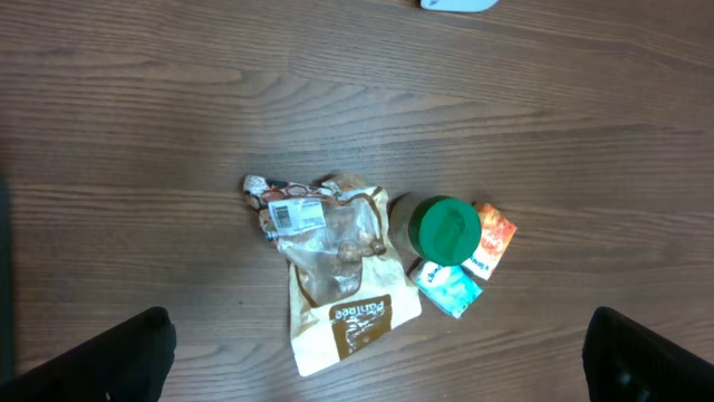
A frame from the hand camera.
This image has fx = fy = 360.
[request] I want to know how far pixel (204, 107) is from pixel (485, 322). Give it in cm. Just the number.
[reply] 41.2
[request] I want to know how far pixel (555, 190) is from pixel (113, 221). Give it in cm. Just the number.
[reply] 50.7
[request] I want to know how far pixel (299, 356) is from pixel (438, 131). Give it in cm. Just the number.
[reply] 29.2
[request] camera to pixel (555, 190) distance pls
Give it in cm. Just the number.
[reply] 46.7
